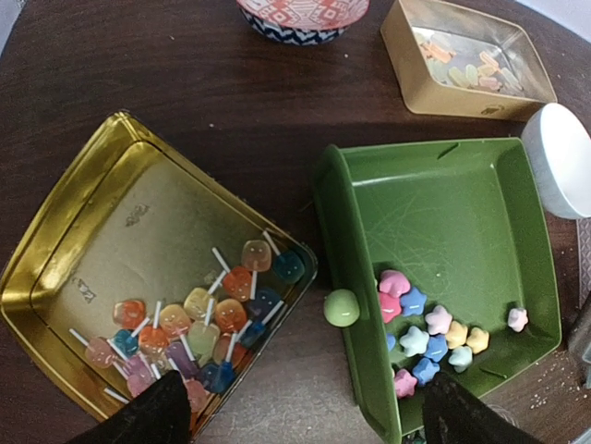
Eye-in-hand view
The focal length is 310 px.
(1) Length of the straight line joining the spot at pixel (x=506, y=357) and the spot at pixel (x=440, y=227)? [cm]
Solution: ~13.5 cm
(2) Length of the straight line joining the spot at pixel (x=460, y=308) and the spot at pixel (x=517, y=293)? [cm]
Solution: ~7.8 cm
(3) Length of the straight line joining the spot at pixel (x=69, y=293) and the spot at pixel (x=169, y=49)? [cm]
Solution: ~22.8 cm
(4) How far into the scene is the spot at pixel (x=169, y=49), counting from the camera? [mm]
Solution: That's 236 mm.
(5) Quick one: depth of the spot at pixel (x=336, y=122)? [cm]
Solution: That's 25.0 cm.
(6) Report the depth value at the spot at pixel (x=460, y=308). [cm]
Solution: I'd estimate 24.1 cm.
